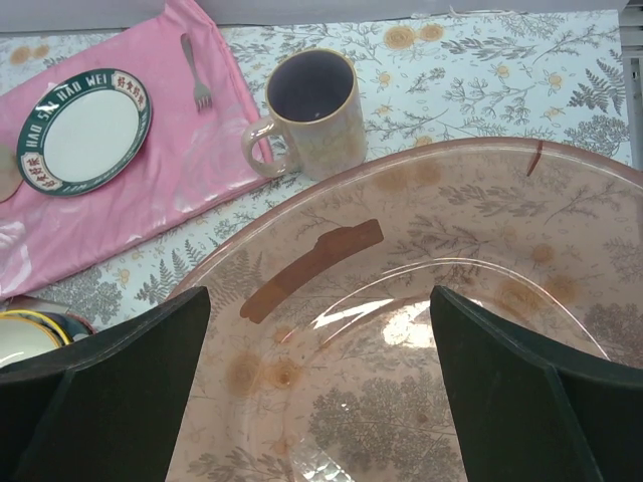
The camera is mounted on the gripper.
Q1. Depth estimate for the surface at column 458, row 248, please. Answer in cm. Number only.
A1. 40

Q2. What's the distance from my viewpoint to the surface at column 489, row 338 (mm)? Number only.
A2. 95

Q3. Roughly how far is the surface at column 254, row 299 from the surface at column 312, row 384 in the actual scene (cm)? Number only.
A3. 11

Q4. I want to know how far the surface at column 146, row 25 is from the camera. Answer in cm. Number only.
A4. 59

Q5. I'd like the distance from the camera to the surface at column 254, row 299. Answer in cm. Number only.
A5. 34

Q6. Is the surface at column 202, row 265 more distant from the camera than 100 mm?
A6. Yes.

